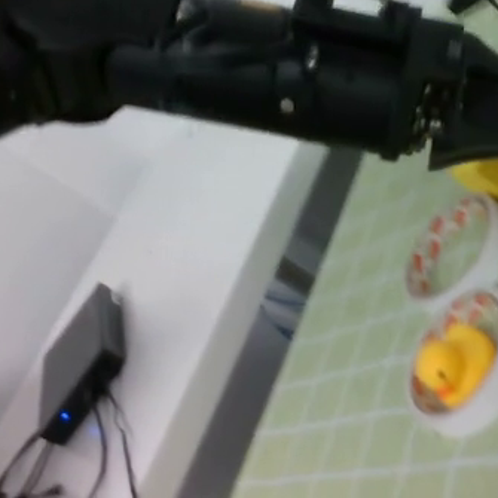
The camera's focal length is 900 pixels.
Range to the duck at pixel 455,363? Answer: The depth is 51.4 centimeters.
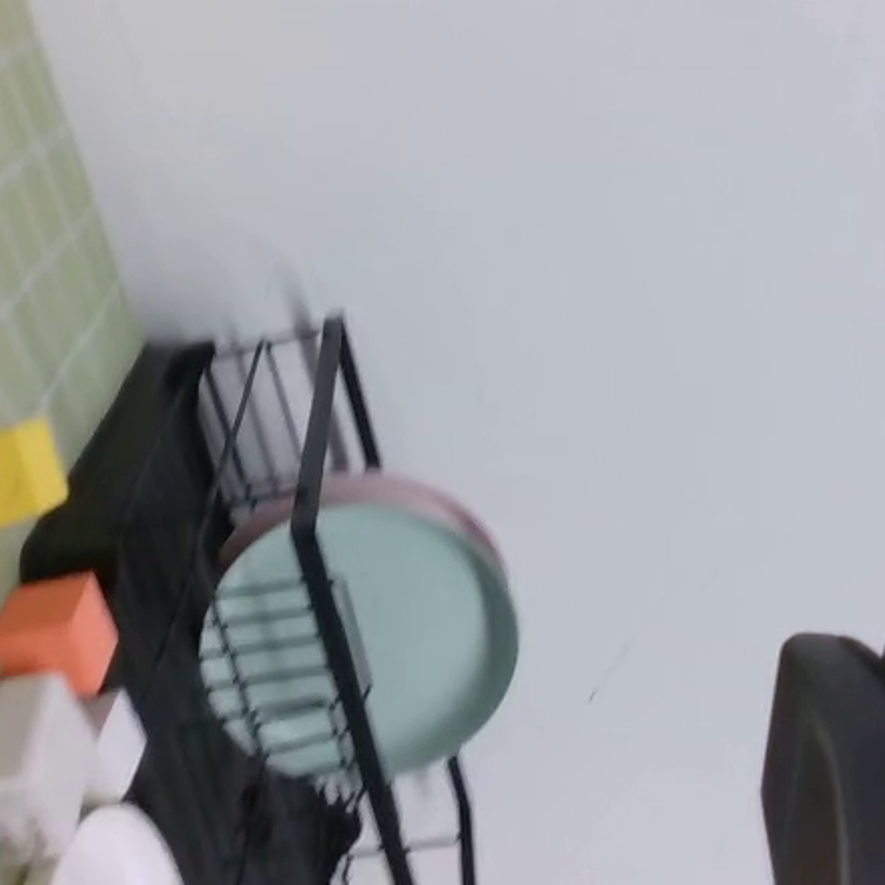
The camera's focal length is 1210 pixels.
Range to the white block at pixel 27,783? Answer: The depth is 44.2 centimeters.
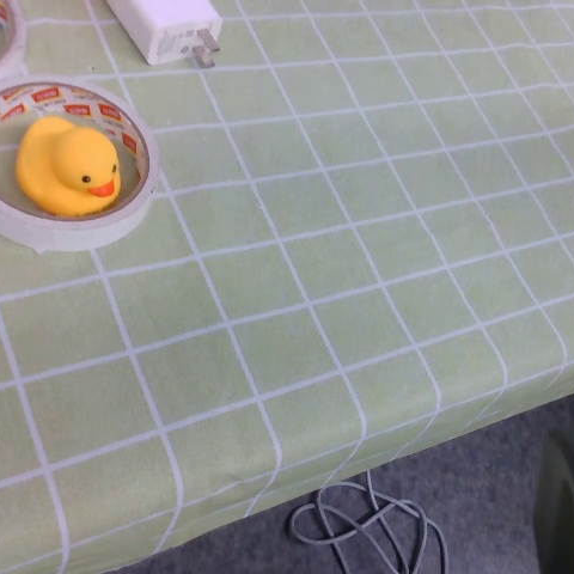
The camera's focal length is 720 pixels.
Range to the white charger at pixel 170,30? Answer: The depth is 39.6 centimeters.
